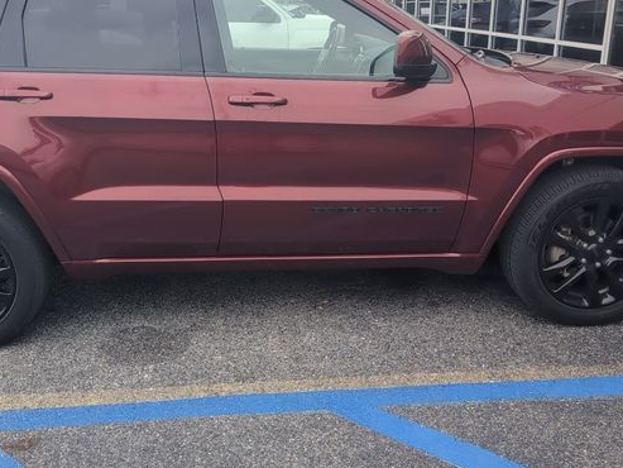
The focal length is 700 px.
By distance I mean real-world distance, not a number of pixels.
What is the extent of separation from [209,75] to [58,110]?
691mm

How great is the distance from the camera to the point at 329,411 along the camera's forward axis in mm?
2919

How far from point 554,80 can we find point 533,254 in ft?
2.77

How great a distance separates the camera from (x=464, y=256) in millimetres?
3578

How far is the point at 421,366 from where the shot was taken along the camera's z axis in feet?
10.9

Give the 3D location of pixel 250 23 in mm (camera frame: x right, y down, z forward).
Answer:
(-295, -1020, 3394)

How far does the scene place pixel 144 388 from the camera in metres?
3.07

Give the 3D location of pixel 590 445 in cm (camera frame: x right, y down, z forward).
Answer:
(106, 81, 273)

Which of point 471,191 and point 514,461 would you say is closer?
point 514,461

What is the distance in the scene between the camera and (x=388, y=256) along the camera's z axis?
11.7ft

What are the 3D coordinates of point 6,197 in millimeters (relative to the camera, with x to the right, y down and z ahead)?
(-1448, -171, 3272)

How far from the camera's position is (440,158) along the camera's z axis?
3363 millimetres

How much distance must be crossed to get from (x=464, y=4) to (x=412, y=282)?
10.1 metres

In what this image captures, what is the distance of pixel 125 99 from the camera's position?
10.2 ft

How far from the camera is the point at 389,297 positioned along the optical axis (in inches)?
158

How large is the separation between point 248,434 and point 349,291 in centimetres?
147

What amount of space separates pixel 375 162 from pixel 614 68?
5.10 ft

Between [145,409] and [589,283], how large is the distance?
7.37 ft

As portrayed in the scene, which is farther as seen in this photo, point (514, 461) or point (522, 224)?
point (522, 224)

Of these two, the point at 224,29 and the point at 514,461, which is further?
the point at 224,29

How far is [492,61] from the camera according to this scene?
377 centimetres
